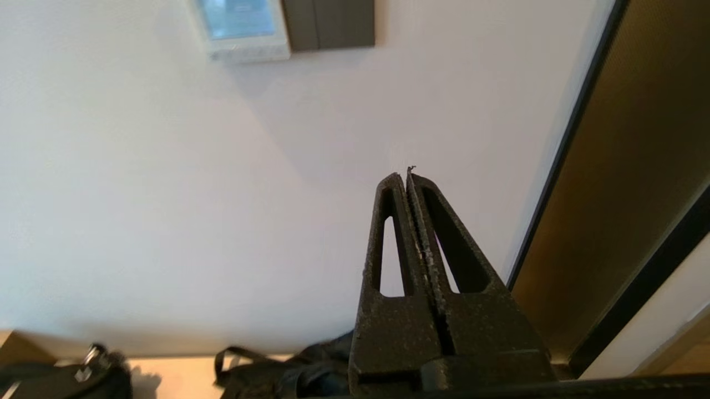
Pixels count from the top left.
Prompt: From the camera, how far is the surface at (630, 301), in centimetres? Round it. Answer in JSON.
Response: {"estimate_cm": 71}

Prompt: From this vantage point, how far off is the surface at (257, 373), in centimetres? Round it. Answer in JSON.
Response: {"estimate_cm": 78}

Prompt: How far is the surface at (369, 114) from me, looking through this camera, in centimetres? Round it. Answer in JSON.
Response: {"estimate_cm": 43}

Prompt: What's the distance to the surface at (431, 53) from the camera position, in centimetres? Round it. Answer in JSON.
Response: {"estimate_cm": 38}

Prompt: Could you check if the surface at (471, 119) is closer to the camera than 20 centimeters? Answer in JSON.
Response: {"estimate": false}

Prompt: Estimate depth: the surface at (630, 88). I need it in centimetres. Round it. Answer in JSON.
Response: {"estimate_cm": 40}

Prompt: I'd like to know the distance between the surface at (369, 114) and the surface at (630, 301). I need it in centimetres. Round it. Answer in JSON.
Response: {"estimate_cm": 67}

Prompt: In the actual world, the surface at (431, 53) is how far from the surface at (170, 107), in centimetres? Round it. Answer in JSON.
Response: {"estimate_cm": 31}

